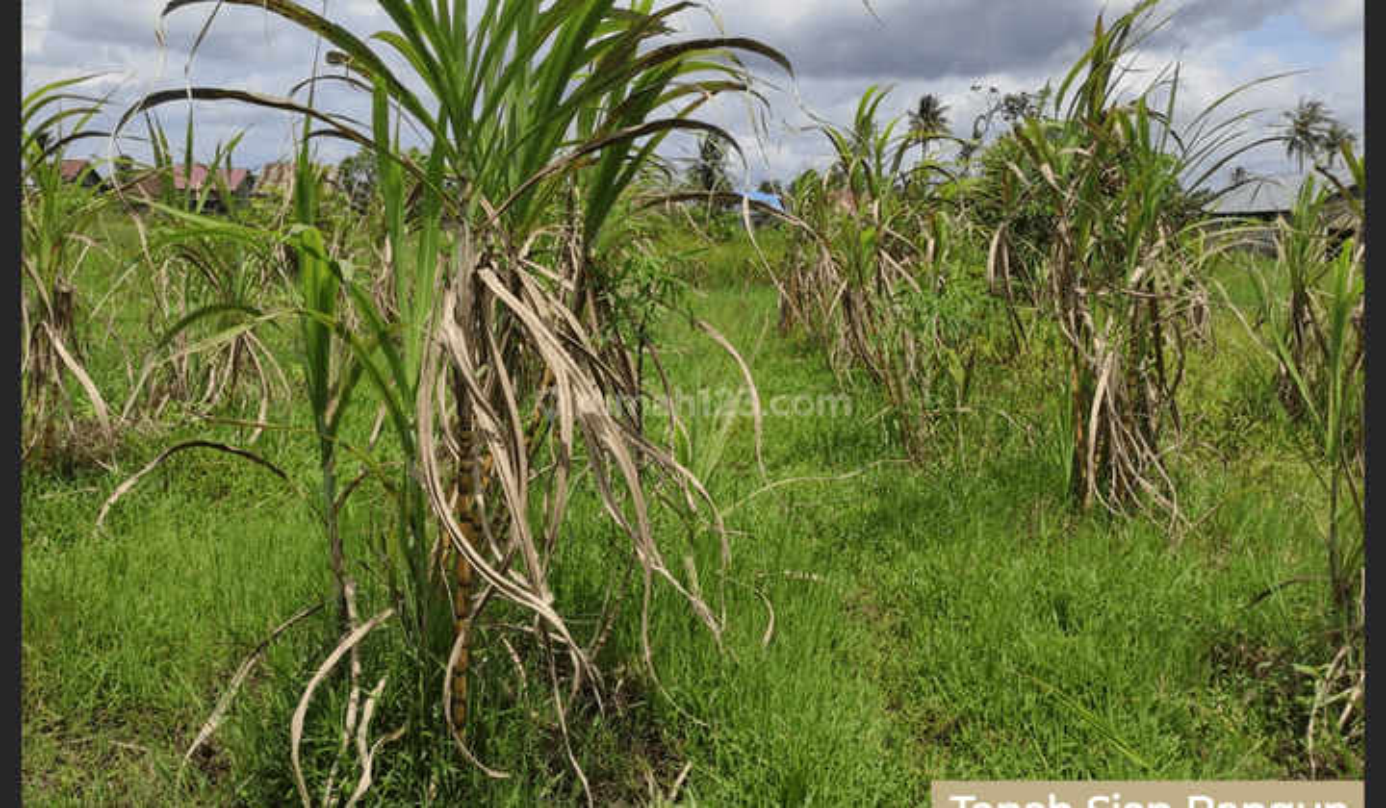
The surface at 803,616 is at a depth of 437.9 cm.
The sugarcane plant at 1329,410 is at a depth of 368.4 cm.
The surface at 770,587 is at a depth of 463.3 cm.
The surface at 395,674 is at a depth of 343.2 cm.
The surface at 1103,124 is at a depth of 514.2 cm.
